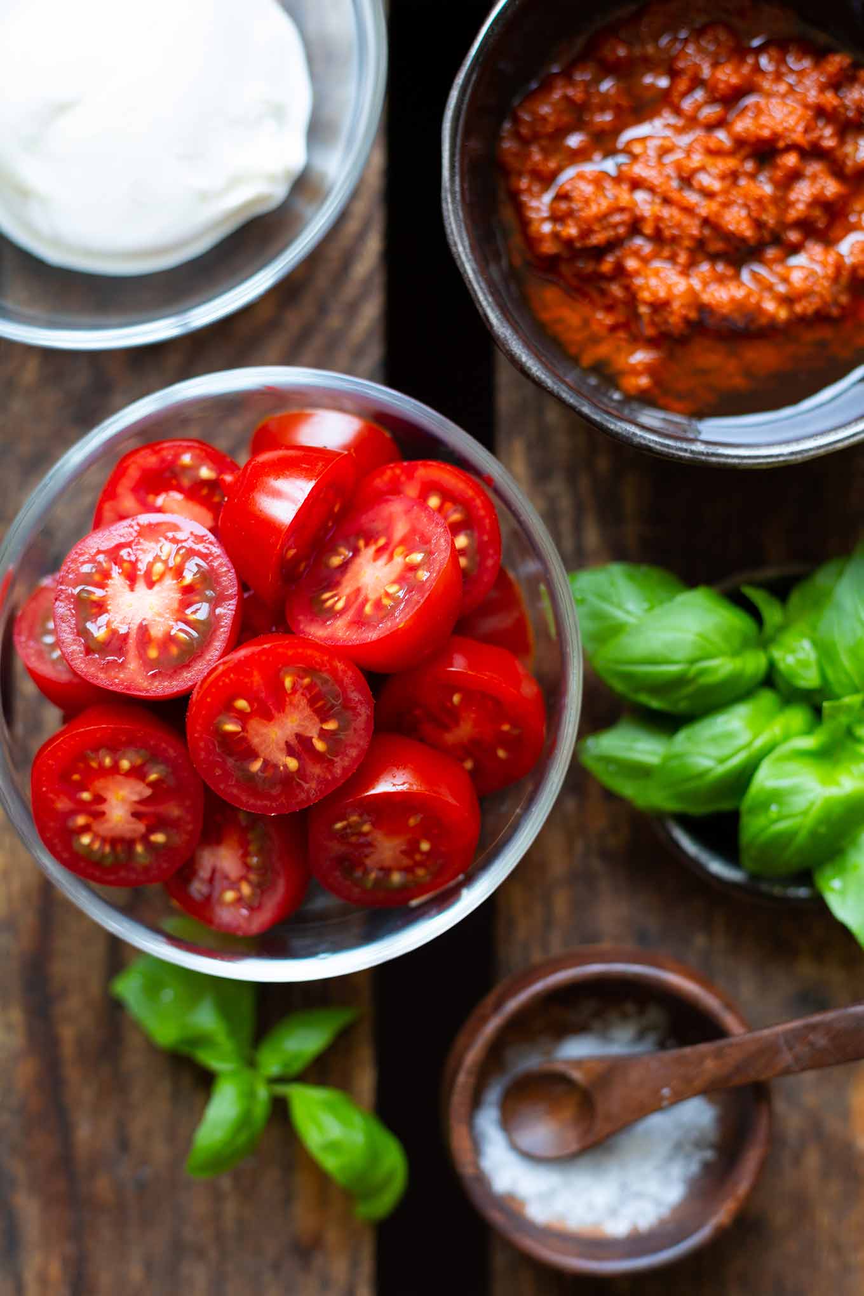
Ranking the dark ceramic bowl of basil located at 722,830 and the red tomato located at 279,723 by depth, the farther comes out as the dark ceramic bowl of basil.
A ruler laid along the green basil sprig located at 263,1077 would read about 2.9 inches.
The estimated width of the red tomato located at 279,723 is 1.3 inches.
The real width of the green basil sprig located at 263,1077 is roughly 1.7 inches.
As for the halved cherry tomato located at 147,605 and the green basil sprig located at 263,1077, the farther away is the green basil sprig.
